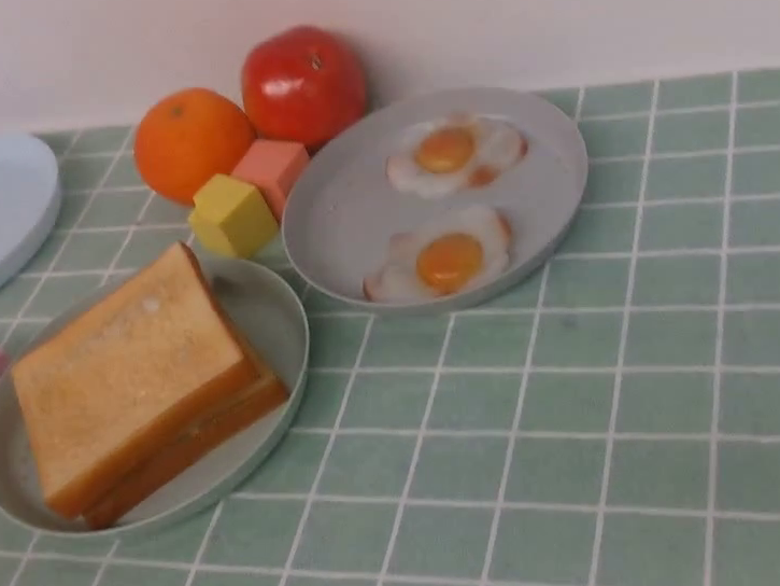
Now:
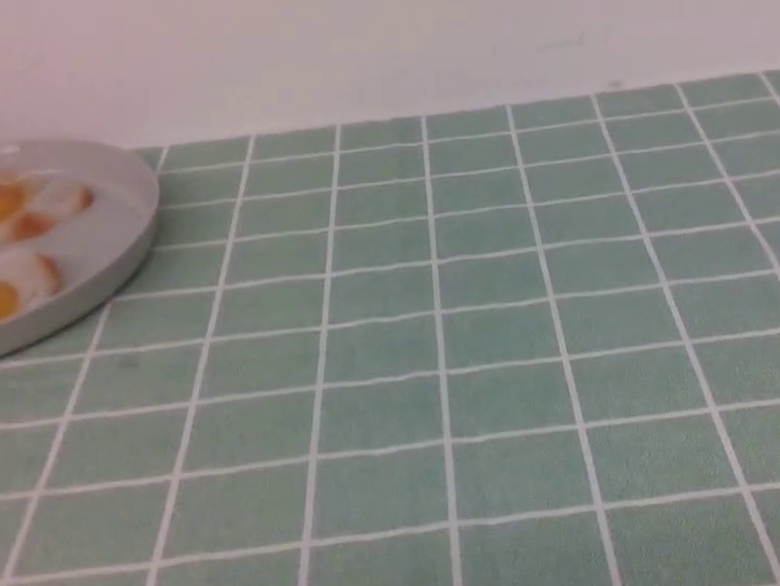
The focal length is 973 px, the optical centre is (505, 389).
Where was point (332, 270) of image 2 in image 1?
[728, 246]
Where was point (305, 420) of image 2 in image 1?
[706, 399]
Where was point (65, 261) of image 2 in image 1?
[512, 215]
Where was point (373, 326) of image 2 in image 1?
[764, 313]
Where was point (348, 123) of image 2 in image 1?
[744, 69]
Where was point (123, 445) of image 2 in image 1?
[569, 401]
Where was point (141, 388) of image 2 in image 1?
[579, 349]
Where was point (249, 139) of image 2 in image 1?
[653, 84]
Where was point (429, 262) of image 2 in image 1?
out of view
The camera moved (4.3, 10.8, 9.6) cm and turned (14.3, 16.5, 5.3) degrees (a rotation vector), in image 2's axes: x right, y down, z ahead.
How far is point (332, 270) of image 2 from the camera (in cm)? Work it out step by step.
Same point in image 1: (728, 246)
Lens distortion: small
Without the rotation = (728, 246) rotated by (-14.3, -16.5, -5.3) degrees = (440, 485)
Disparity in y = 485 - 270 = 215 px
Pixels from centre = 485 - 389 = 96 px
Depth = (focal length * move down - pixels from centre * move ahead) / disparity = (973 * 10.8 - 96 * 9.6) / 215 = (10508.4 - 921.6) / 215 = 9586.8 / 215 = 44.6 cm
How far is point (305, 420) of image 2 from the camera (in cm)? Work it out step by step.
Same point in image 1: (706, 399)
Lens distortion: small
Without the rotation = (706, 399) rotated by (-14.3, -16.5, -5.3) degrees = (435, 641)
Disparity in y = 641 - 420 = 221 px
Pixels from centre = 641 - 389 = 252 px
Depth = (focal length * move down - pixels from centre * move ahead) / disparity = (973 * 10.8 - 252 * 9.6) / 221 = (10508.4 - 2419.2) / 221 = 8089.2 / 221 = 36.6 cm
